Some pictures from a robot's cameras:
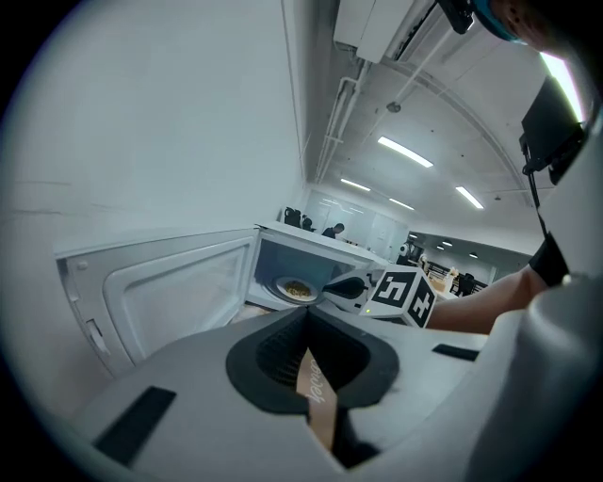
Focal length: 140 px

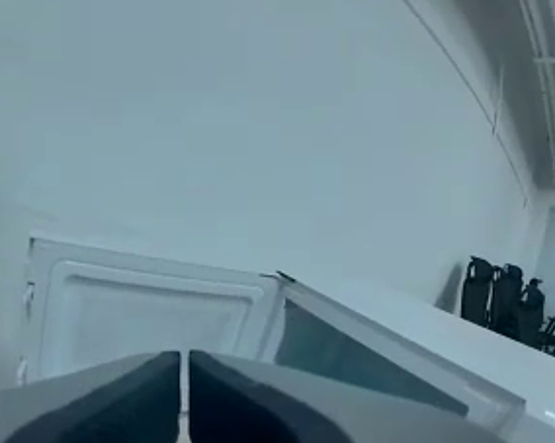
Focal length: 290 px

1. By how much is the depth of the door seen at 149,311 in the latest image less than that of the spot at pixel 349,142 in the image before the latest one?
3.16 metres.
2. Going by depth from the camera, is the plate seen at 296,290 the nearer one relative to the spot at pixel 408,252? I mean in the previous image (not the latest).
Yep.
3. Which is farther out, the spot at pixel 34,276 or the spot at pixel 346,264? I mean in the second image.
The spot at pixel 346,264.
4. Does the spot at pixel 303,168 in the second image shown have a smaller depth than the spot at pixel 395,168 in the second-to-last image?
Yep.
